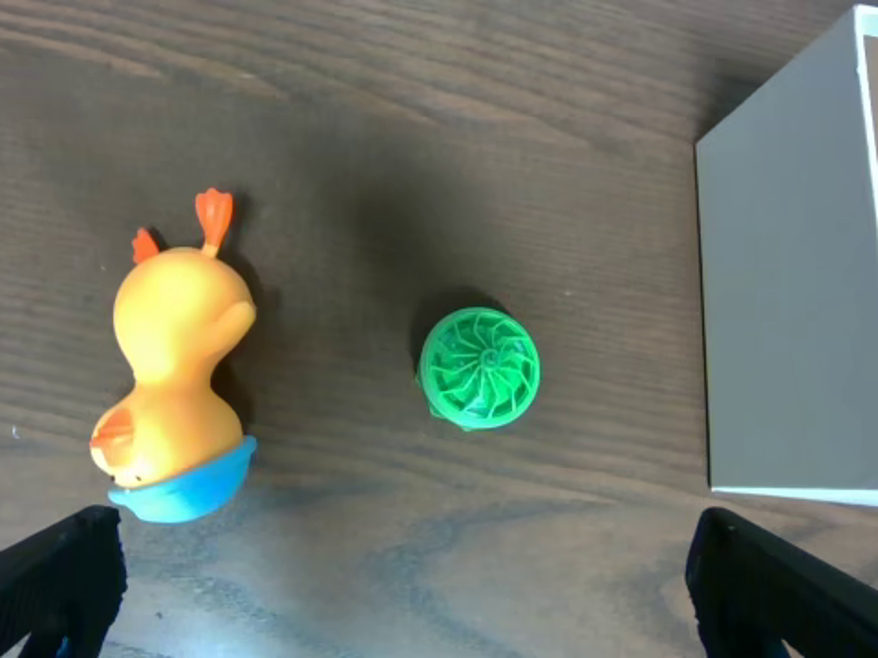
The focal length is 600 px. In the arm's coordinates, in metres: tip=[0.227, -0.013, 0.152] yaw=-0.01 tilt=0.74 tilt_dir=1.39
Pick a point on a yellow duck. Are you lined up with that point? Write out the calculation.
Yellow duck: at (171, 448)
Spot straight below the gripper: (334, 511)
Gap right in the picture ≈ -0.059 m
Gap up in the picture ≈ 0.021 m
Picture right, in the arm's axes = (cos(yaw), sin(yaw)) = (cos(-0.01), sin(-0.01)) = (1.000, -0.010)
Picture up, in the arm's axes = (-sin(yaw), cos(yaw)) = (0.010, 1.000)
Move = gap right * picture right + gap up * picture up = -0.059 * (1.000, -0.010) + 0.021 * (0.010, 1.000) = (-0.059, 0.022) m
Goal = tip + move = (0.227, -0.013) + (-0.059, 0.022) = (0.168, 0.009) m
Distance to move = sqrt((-0.059)^2 + 0.022^2) = 0.063 m
Lined up (within 0.02 m)? 0.063 >= 0.02, so no
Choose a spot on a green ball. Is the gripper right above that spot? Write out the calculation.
Green ball: at (480, 357)
Spot straight below the gripper: (334, 511)
Gap right in the picture ≈ 0.056 m
Gap up in the picture ≈ 0.063 m
Picture right, in the arm's axes = (cos(yaw), sin(yaw)) = (cos(-0.01), sin(-0.01)) = (1.000, -0.010)
Picture up, in the arm's axes = (-sin(yaw), cos(yaw)) = (0.010, 1.000)
Move = gap right * picture right + gap up * picture up = 0.056 * (1.000, -0.010) + 0.063 * (0.010, 1.000) = (0.057, 0.062) m
Goal = tip + move = (0.227, -0.013) + (0.057, 0.062) = (0.284, 0.049) m
Distance to move = sqrt(0.057^2 + 0.062^2) = 0.084 m
Lined up (within 0.02 m)? 0.084 >= 0.02, so no
